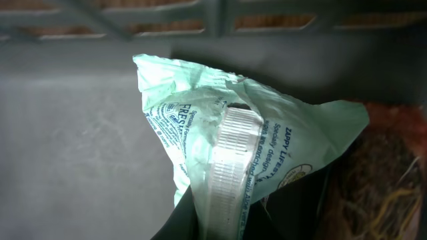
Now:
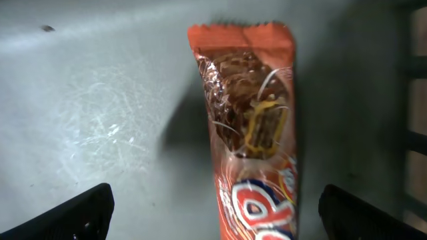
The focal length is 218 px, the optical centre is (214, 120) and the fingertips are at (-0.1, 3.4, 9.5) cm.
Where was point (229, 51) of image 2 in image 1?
[376, 132]
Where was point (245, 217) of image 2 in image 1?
out of view
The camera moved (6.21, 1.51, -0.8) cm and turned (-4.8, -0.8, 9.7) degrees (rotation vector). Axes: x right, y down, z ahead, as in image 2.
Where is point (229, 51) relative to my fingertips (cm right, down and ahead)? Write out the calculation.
In image 1: (376, 132)
Lens distortion: small
Without the rotation = (376, 132) rotated by (4.8, 0.8, -9.7) degrees = (380, 86)
Disparity in x = 380 - 229 = 151 px
Pixels from centre = 380 - 214 = 166 px
Depth = (focal length × move right - pixels from centre × move ahead) / disparity = (218 × 6.21 - 166 × (-0.8)) / 151 = (1353.78 - (-132.8)) / 151 = 1486.58 / 151 = 9.8 cm
Right of the camera = (x - centre x) × depth / focal length = (229 - 214) × 9.8 / 218 = 0.7 cm
Down from the camera = (y - centre y) × depth / focal length = (51 - 120) × 9.8 / 218 = -3.1 cm
Offset = (right, down, depth) - fingertips = (0.7, -3.1, 9.8) - (-0.1, 3.4, 9.5) = (0.8, -6.5, 0.3) cm
Between the fingers? no
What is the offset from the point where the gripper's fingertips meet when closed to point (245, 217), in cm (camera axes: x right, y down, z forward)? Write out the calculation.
In image 1: out of view, so can't triangulate
Estimated depth ≈ 11.4 cm
Right of the camera = (x - centre x) × depth / focal length = (245 - 214) × 11.4 / 218 = 1.6 cm
Down from the camera = (y - centre y) × depth / focal length = (217 - 120) × 11.4 / 218 = 5.1 cm
Offset = (right, down, depth) - fingertips = (1.6, 5.1, 11.4) - (-0.1, 3.4, 9.5) = (1.7, 1.7, 1.9) cm
Between the fingers? no
